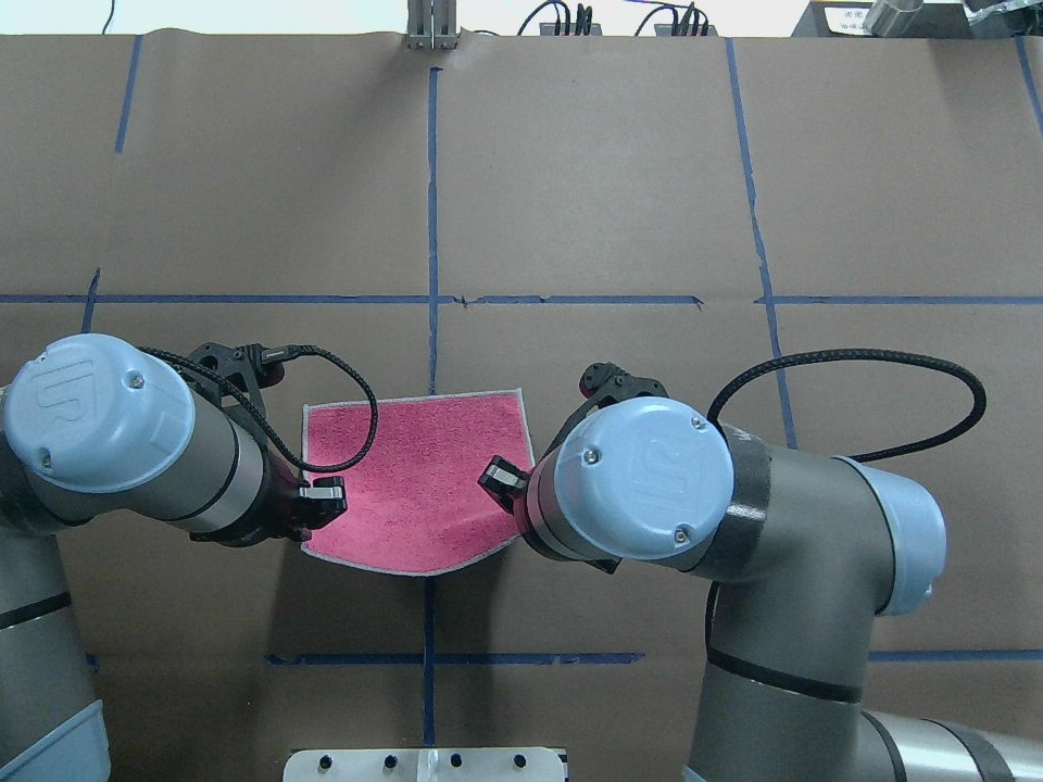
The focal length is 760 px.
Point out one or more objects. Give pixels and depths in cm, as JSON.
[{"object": "aluminium frame post", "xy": [431, 24], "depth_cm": 98.9}, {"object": "silver metal cylinder", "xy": [887, 19], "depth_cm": 107.9}, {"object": "black flat box", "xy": [819, 20], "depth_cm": 110.1}]
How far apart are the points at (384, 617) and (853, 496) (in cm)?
50.4
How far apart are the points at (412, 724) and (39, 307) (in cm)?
63.2
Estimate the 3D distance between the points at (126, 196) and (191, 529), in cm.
61.8
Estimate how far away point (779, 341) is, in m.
0.882
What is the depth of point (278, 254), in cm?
92.3
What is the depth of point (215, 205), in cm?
94.0
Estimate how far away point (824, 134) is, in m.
0.986
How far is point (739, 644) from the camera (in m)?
0.383
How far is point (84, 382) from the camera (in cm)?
36.0
